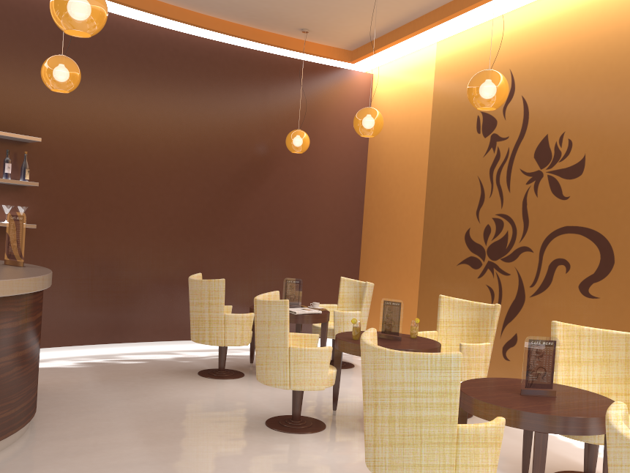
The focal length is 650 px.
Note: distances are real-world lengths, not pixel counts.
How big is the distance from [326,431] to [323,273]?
13.2 feet

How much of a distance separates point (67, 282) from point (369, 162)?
424cm

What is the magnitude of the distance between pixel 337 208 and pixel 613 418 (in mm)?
7046

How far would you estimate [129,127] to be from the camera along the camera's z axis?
747 centimetres

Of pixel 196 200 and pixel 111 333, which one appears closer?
pixel 111 333

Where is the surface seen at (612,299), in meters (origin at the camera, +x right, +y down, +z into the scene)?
(2.39, 0.50, 5.17)

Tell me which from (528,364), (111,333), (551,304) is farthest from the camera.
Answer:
(111,333)

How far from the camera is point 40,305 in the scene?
456 cm

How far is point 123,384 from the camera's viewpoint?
237 inches

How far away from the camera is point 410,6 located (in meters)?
6.98

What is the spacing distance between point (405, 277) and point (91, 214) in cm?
375

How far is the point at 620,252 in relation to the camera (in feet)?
16.8

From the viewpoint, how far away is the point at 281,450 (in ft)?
14.6

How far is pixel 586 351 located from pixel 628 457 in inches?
113

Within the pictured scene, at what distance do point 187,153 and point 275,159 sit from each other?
1.19 metres

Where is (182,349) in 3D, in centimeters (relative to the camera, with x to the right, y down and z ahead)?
(-161, 138, 790)

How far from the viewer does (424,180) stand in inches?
305

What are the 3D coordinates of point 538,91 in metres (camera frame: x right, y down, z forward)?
(2.10, -1.36, 6.11)

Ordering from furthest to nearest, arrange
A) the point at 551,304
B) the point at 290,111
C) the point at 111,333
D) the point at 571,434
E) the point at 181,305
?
the point at 290,111 → the point at 181,305 → the point at 111,333 → the point at 551,304 → the point at 571,434

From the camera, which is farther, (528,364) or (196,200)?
(196,200)

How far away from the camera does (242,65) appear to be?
824cm

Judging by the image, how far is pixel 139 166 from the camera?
7554 millimetres

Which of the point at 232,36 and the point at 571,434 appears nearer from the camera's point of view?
the point at 571,434
